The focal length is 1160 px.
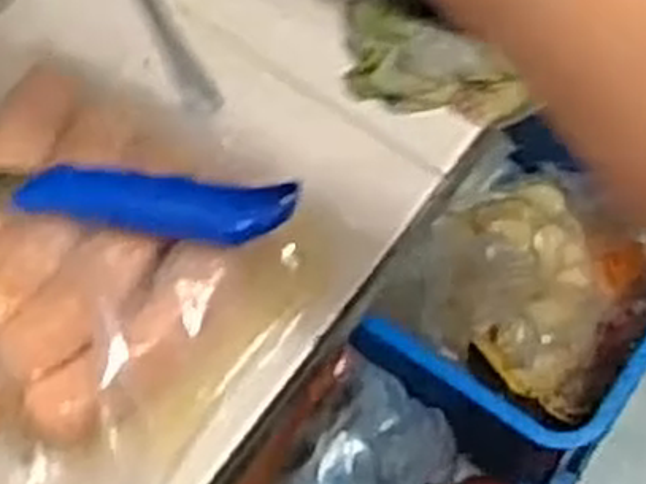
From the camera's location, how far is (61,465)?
0.514 metres

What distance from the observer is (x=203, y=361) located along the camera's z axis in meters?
0.509

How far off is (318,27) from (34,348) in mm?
217

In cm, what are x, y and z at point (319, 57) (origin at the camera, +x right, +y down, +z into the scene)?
(-0.1, -9.5, 59.7)

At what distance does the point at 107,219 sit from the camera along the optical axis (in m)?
0.530

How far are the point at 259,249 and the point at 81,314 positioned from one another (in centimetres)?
8.1

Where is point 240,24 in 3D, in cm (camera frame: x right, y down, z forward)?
(-4.3, -11.5, 60.9)

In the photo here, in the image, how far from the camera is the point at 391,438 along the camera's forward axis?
1.023 metres

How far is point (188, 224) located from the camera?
1.719 ft

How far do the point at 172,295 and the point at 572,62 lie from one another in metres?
0.239

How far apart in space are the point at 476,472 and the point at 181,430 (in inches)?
34.86

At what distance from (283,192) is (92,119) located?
0.350 ft

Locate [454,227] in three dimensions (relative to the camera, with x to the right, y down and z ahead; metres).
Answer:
(0.140, -0.015, 1.224)

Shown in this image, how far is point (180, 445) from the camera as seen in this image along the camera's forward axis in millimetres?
507

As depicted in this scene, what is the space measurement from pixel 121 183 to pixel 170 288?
5.6 cm

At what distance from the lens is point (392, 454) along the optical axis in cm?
102.1

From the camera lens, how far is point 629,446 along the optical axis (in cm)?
132.4

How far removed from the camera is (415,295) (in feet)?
3.980
